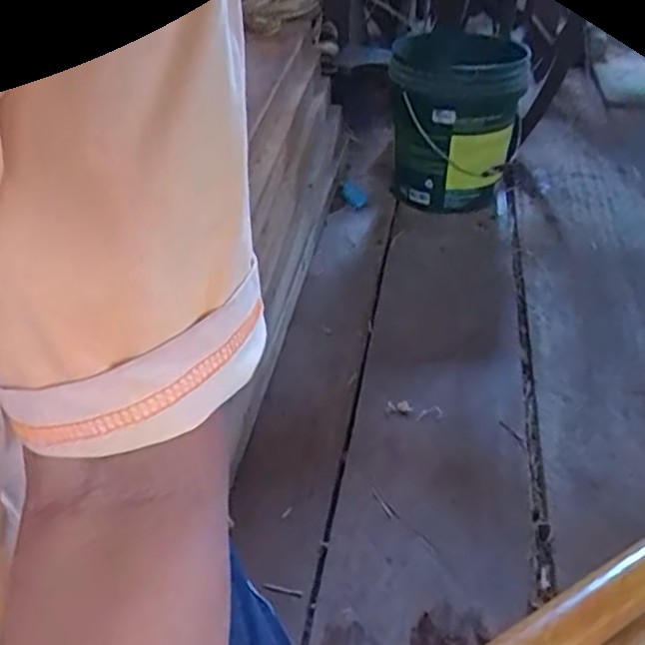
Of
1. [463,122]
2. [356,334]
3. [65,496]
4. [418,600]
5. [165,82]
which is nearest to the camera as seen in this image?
[165,82]

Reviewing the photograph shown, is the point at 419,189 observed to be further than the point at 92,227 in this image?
Yes

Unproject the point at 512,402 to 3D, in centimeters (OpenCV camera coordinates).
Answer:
(30.1, 12.7, 103.8)

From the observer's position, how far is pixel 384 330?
4.340ft

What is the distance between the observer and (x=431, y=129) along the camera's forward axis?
1400 millimetres

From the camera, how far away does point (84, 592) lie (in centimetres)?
21.3

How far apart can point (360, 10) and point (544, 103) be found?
59.8 centimetres

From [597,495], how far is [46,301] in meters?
0.843

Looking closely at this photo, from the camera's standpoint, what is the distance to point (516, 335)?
3.923 feet

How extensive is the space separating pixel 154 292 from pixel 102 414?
45 millimetres

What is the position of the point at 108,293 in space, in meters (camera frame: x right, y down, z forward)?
(-0.067, -0.009, 0.204)

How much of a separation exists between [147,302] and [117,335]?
0.014 meters

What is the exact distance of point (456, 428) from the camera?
1.008m

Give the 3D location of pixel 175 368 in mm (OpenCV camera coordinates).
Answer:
(-50, 16, 221)

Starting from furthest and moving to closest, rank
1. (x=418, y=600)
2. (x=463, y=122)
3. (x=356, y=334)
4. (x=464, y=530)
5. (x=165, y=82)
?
(x=463, y=122) → (x=356, y=334) → (x=464, y=530) → (x=418, y=600) → (x=165, y=82)

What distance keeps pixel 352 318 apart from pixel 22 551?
1028mm

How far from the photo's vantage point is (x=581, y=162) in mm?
1831

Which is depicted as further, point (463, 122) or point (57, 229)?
point (463, 122)

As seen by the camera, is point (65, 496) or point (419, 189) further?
point (419, 189)

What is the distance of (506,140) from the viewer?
4.874 ft

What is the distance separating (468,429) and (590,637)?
0.710m

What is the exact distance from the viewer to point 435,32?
1.633 m

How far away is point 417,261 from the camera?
4.751 feet
